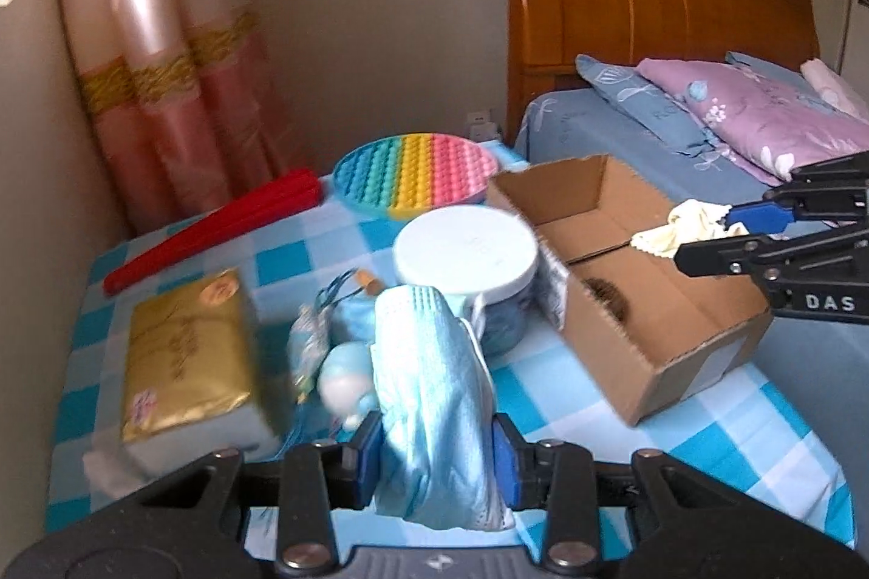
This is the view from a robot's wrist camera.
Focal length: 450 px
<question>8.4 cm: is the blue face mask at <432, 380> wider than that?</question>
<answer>No</answer>
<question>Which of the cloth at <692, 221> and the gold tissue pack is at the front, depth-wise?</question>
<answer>The closer one is the cloth.</answer>
